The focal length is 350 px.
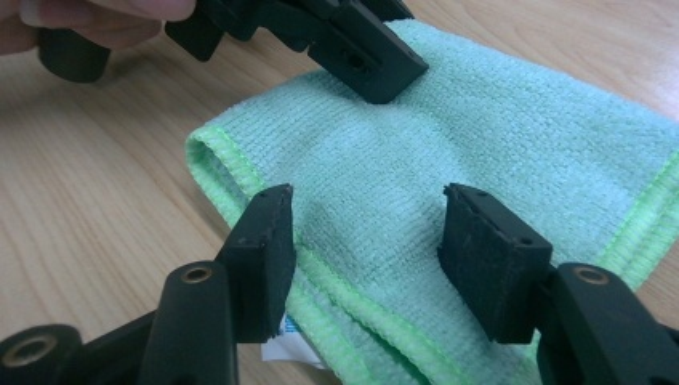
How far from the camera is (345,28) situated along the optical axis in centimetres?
11.3

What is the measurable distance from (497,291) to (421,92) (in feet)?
0.264

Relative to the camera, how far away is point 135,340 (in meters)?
0.060

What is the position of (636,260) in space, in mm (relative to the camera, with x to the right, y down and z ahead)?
(79, 18, 92)

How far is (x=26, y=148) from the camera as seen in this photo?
0.147 meters

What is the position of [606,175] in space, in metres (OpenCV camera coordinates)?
(0.081, -0.005, 0.105)

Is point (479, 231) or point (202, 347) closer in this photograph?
point (202, 347)

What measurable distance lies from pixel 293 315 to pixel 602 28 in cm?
20.2

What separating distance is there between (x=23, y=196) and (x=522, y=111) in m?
0.185

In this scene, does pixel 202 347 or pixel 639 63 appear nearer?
pixel 202 347

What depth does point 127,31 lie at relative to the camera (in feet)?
0.431

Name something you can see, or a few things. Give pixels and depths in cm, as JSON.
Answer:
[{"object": "green cloth", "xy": [449, 169], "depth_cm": 10.9}, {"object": "white tag", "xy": [292, 344], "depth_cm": 9.0}]

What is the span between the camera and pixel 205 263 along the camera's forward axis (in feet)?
0.213

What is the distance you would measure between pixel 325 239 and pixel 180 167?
78 millimetres

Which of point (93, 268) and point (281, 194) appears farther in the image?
point (93, 268)

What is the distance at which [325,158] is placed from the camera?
116mm

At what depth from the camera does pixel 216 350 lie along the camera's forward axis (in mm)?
47

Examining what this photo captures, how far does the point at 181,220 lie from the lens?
0.406 feet
